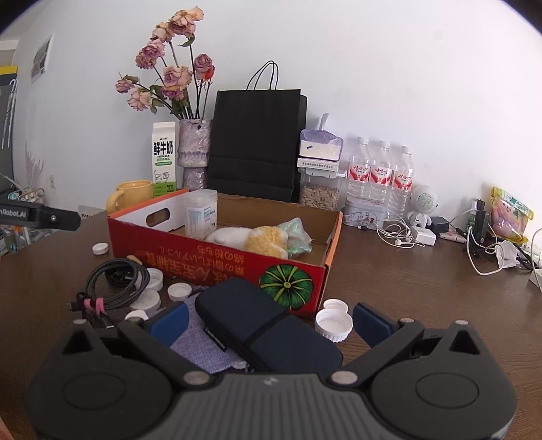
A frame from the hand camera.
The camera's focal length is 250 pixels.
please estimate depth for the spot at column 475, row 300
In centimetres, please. 32.0
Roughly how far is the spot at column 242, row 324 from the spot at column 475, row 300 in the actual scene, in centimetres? 39.4
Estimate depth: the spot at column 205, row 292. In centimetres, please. 22.7
